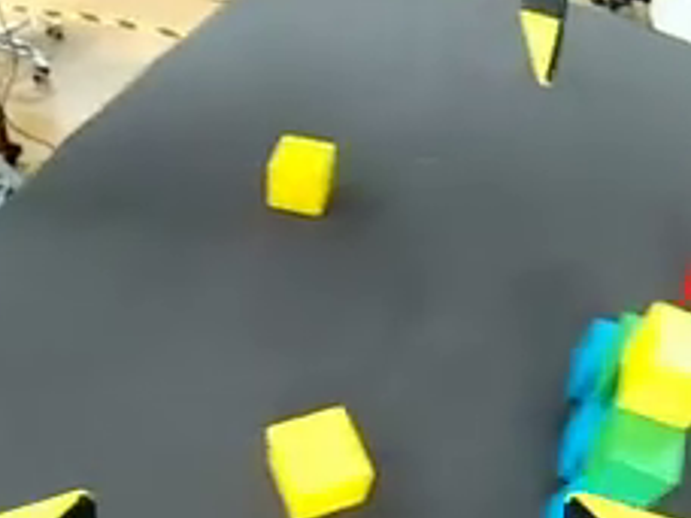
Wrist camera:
The estimated width of the yellow cube at (316, 452) is 34 millimetres.
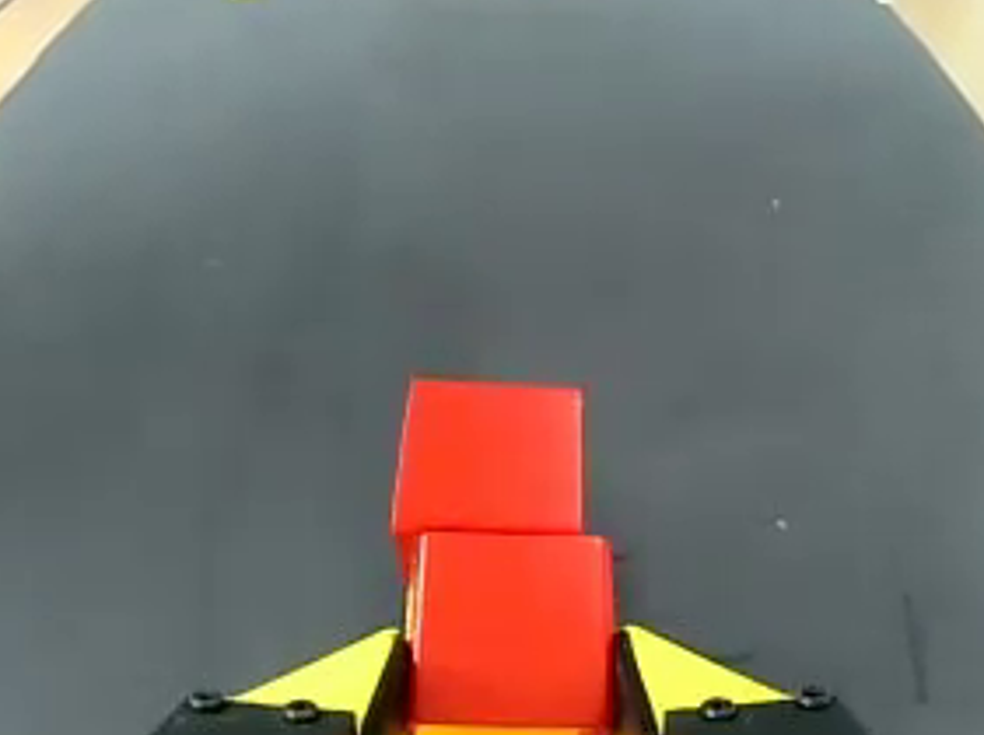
The estimated width of the red cube at (509, 621) is 28 millimetres.
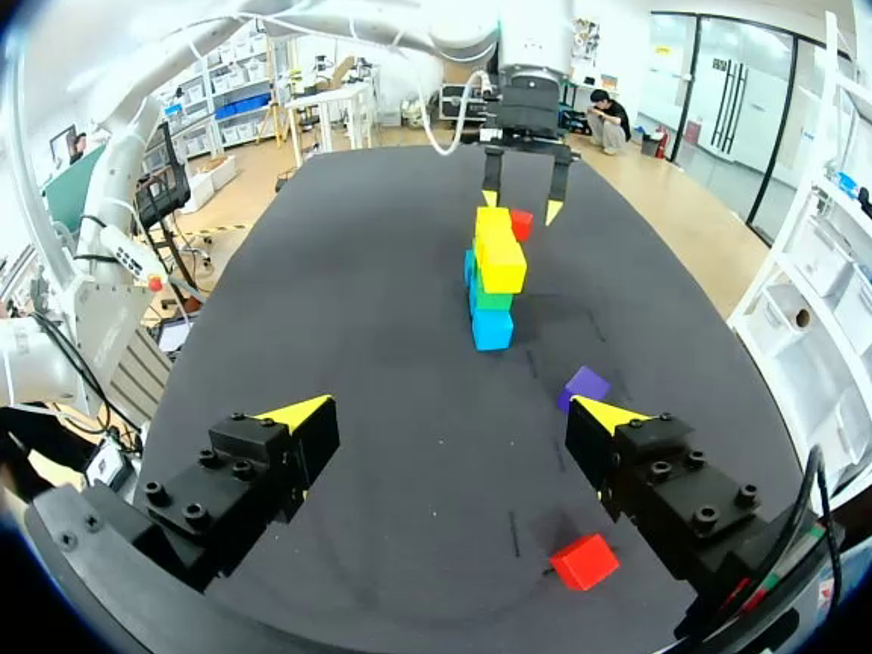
The estimated width of the small matte blue cube at (492, 326) is 35 millimetres.
